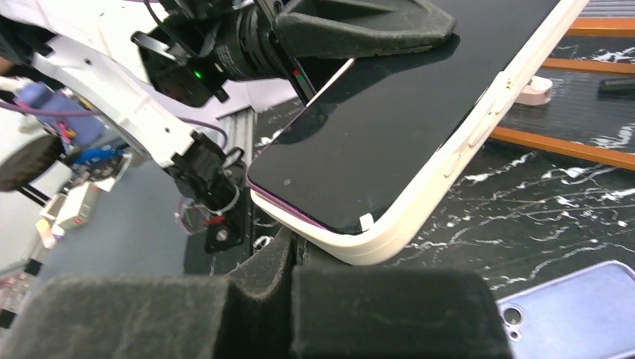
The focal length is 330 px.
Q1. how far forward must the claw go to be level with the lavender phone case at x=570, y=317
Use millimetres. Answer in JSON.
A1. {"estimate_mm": 13}

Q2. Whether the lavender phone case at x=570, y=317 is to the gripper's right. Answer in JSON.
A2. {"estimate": true}

